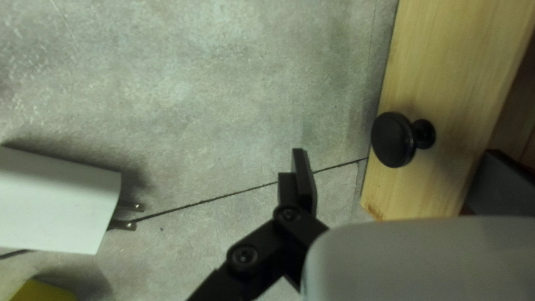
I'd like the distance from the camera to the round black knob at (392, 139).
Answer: Its depth is about 6.7 in.
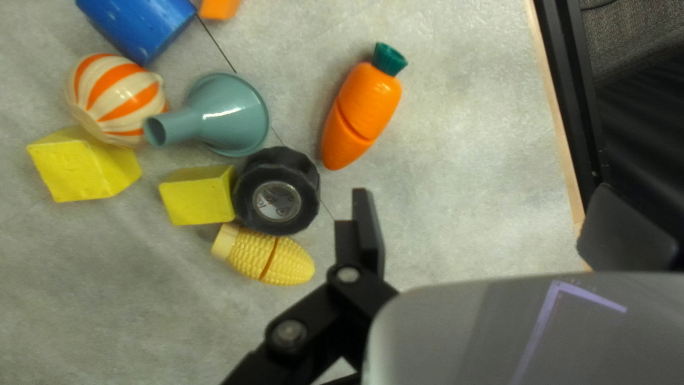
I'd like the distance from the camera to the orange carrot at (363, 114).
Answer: Its depth is about 8.5 in.
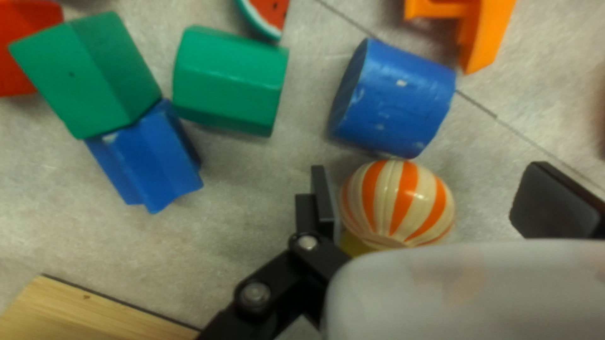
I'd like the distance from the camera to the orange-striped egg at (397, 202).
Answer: Its depth is about 5.7 in.
